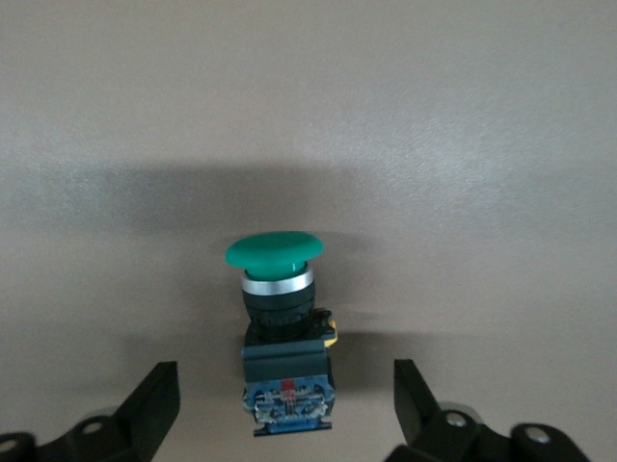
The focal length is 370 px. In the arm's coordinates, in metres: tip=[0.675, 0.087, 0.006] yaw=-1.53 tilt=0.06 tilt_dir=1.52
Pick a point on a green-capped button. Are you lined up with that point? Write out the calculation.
Green-capped button: at (277, 255)
Going straight down, the gripper lands at: (286, 368)
Offset right in the picture ~ 0.000 m
Offset up in the picture ~ 0.053 m
Picture right, in the arm's axes = (cos(yaw), sin(yaw)) = (cos(-1.53), sin(-1.53)) = (0.041, -0.999)
Picture up, in the arm's axes = (-sin(yaw), cos(yaw)) = (0.999, 0.041)
Move = offset right * picture right + offset up * picture up = 0.000 * (0.041, -0.999) + 0.053 * (0.999, 0.041) = (0.053, 0.002) m
New position = tip + move = (0.675, 0.087) + (0.053, 0.002) = (0.728, 0.089) m
Length of the move = sqrt(0.053**2 + 0.002**2) = 0.053 m
Lined up (within 0.02 m)? 0.053 >= 0.02, so no
